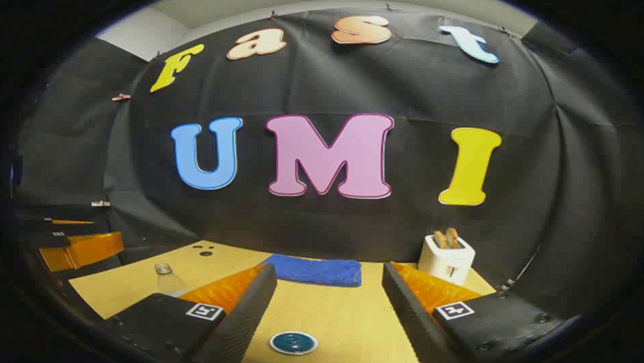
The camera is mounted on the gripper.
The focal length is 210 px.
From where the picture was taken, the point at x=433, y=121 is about 50.4 cm away.
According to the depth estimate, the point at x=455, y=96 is 47.2 cm from the camera.
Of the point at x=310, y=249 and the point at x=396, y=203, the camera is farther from the point at x=310, y=249.
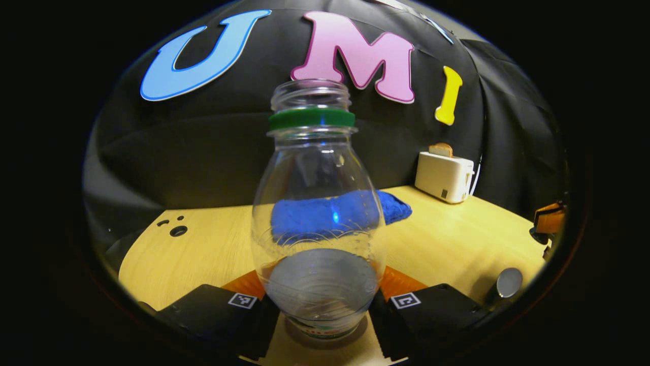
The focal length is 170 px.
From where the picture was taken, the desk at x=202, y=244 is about 29.1 cm away.
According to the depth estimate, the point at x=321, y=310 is 6.5 cm from the camera.
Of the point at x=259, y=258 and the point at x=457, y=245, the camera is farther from the point at x=457, y=245.
